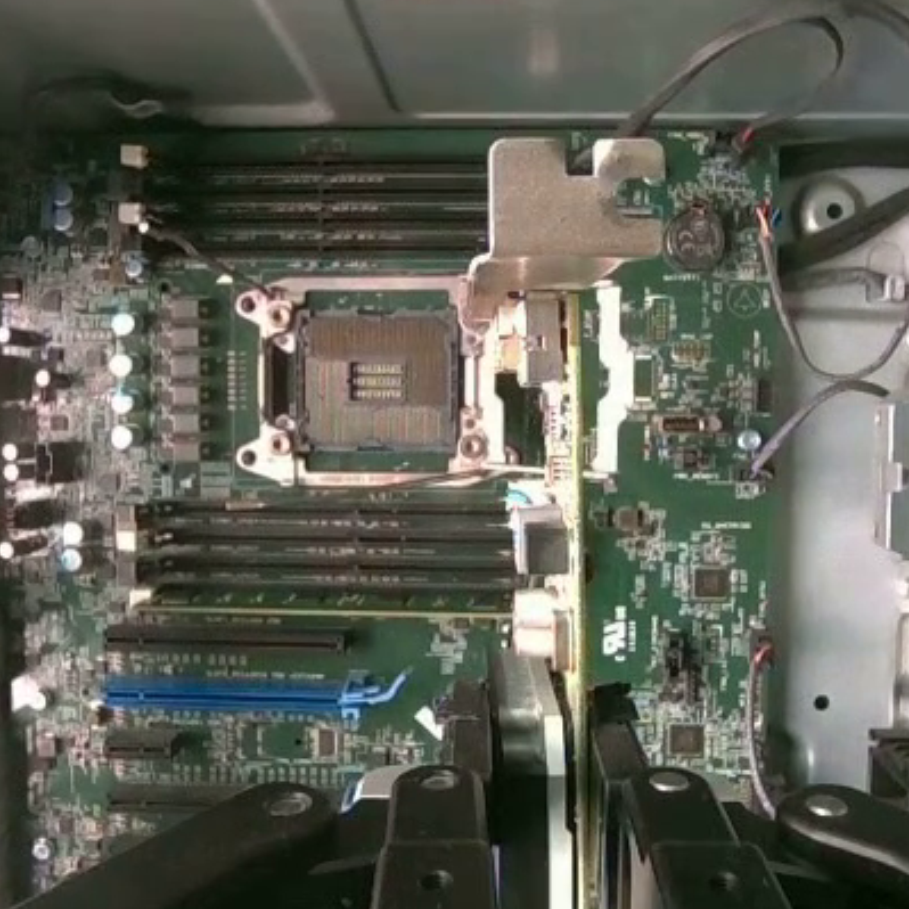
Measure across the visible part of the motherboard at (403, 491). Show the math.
Actual size ≈ 26.8 cm
Opposite edges: (3, 515), (747, 472)
Size in pixels = √((747 − 3)² + (515 − 472)²) = 745 px
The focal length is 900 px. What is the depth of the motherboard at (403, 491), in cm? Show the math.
Depth = focal length × actual size / size in pixels = 900 × 26.8 / 745 = 32.4 cm
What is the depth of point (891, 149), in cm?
33.0
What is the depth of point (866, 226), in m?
0.33
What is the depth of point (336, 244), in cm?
32.4
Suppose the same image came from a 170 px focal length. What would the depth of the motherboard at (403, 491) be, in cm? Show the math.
Depth = focal length × actual size / size in pixels = 170 × 26.8 / 745 = 6.1 cm
